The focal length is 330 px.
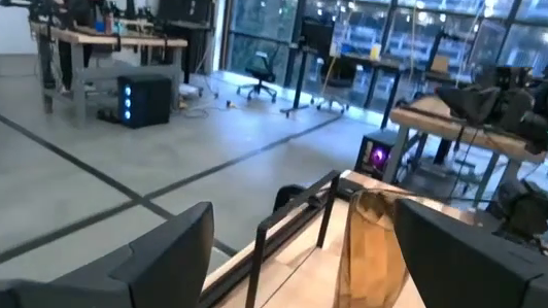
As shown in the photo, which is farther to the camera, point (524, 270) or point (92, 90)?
point (92, 90)

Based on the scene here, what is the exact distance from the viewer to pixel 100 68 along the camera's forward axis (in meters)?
3.084

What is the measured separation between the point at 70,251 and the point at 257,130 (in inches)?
98.09

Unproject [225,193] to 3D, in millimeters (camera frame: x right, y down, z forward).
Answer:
(-353, 283, 2405)

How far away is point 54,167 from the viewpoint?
2.336m

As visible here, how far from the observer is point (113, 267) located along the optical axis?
0.207 feet

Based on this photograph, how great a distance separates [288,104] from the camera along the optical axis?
16.996 ft

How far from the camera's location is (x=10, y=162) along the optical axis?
2.289 m

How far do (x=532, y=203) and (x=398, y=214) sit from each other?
665 mm

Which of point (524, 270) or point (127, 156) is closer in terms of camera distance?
point (524, 270)

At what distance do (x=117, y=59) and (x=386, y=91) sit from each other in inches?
133.51

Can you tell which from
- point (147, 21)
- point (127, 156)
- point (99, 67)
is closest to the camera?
point (127, 156)

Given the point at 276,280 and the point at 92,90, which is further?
the point at 92,90

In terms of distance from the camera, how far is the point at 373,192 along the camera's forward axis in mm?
395

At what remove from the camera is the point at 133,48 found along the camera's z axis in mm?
3551

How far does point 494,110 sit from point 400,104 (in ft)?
5.261

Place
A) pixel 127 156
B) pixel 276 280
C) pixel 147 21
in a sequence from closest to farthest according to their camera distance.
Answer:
1. pixel 276 280
2. pixel 127 156
3. pixel 147 21

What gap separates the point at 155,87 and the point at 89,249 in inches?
79.32

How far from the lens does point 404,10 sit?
426.6 centimetres

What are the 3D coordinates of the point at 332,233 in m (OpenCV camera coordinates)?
(0.114, 0.157, 0.657)

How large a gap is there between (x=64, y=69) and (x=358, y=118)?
12.526 ft

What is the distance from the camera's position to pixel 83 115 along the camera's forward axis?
308.6cm

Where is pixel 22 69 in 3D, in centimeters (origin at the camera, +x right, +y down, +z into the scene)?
(-339.8, -113.8, 444.3)
